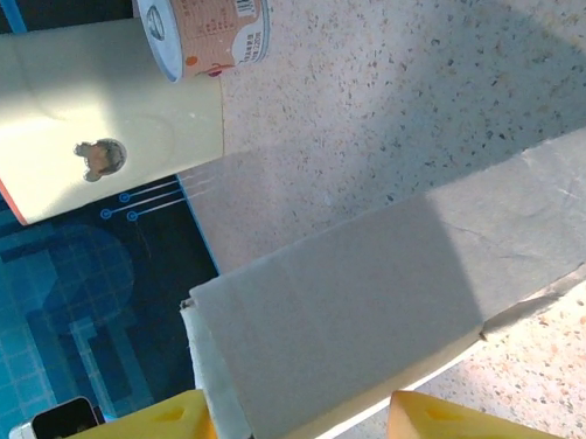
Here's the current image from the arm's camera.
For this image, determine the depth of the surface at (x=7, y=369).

around 26.4 in

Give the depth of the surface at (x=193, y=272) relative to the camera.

around 31.2 in

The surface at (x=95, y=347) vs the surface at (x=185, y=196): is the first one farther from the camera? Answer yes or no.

no

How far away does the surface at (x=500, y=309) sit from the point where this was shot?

around 3.4 in

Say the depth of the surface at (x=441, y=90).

around 7.3 in

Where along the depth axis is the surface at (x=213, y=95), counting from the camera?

around 16.7 in

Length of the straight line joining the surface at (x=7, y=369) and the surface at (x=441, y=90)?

around 29.2 in

